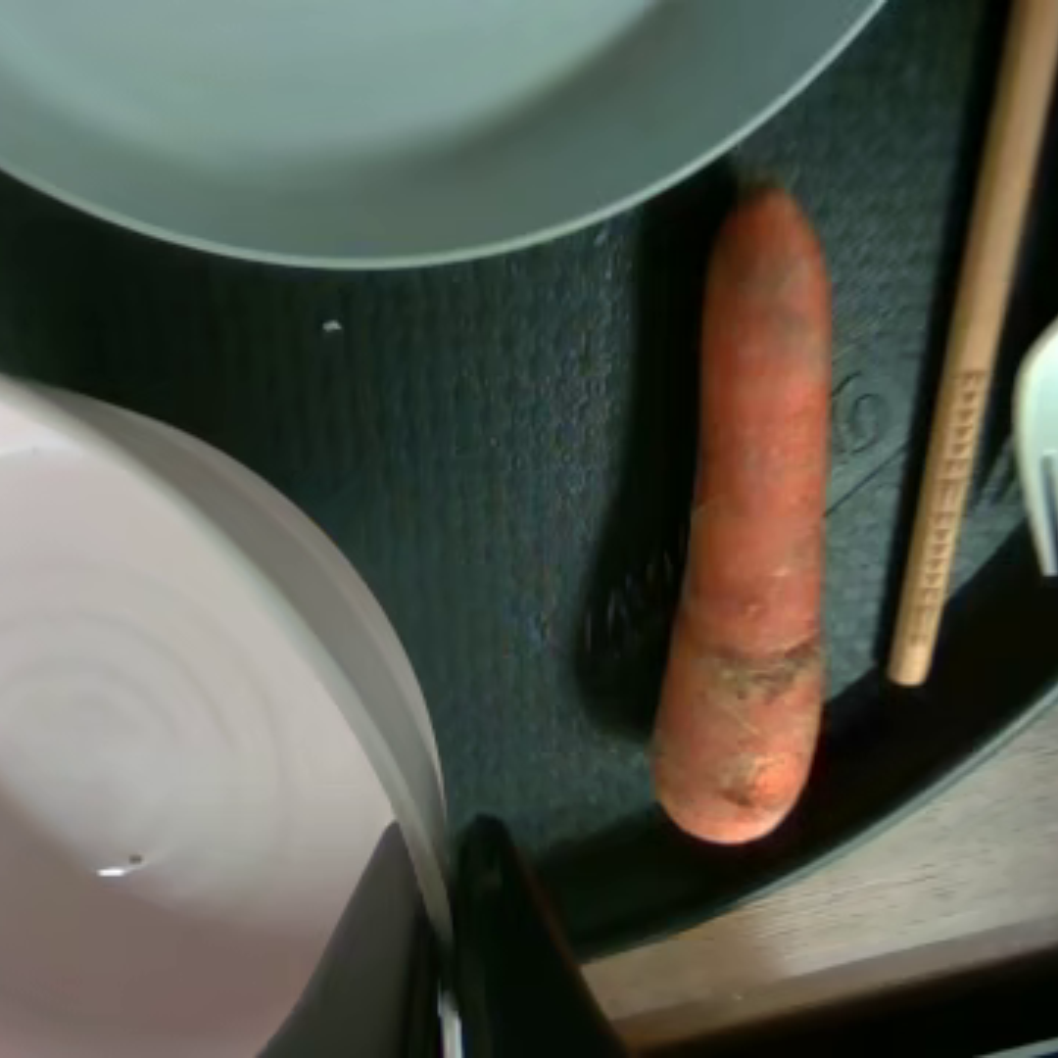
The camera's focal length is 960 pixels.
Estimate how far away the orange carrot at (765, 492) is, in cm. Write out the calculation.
Physical span: about 12.0 cm
Endpoints: (724, 842), (799, 206)
Apparent span = sqrt((799 - 724)^2 + (842 - 206)^2) = 640 px
Distance from the camera = focal length * physical span / apparent span = 960 * 12.0 / 640 = 18.0 cm
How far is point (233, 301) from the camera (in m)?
0.162
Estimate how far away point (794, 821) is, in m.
0.217
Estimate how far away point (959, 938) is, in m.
0.269
